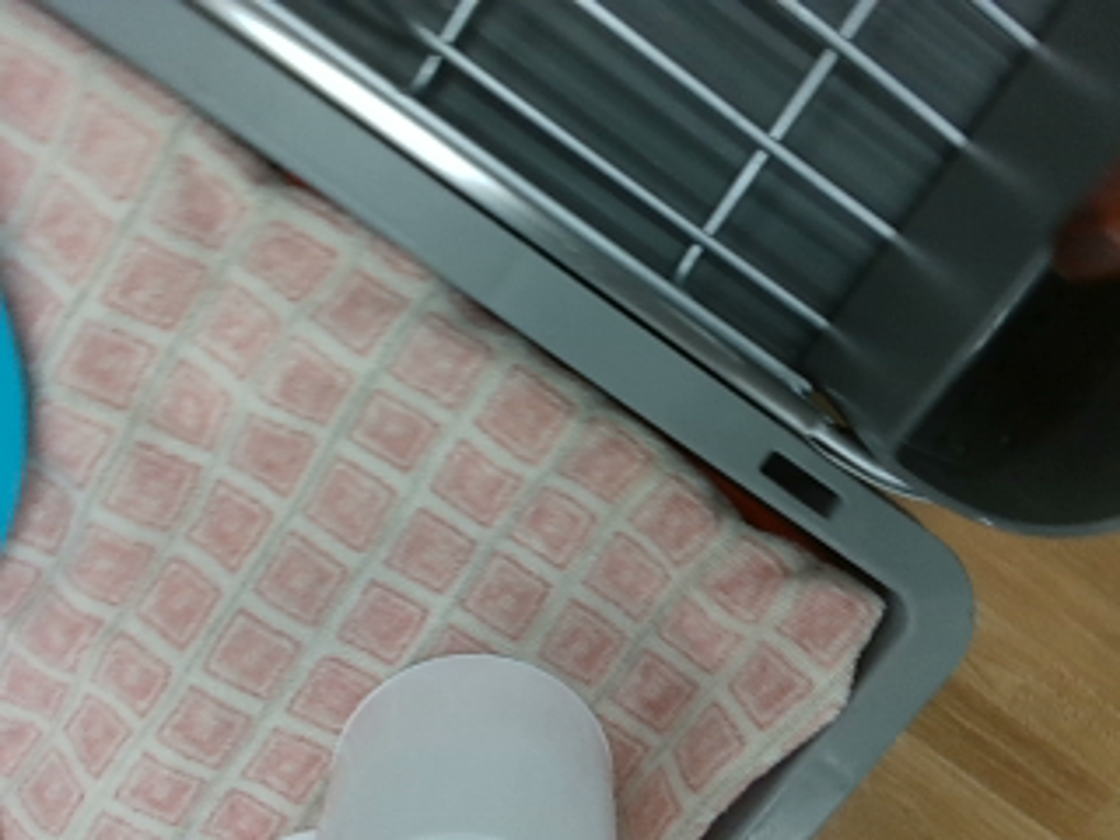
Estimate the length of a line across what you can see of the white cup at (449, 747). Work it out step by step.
Physical size ≈ 6.6 cm
Opposite edges: (337, 747), (607, 747)
Size in pixels = 607 - 337 = 270 px
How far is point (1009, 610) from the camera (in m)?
0.379
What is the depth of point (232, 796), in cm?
27.3
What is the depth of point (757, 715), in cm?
25.5
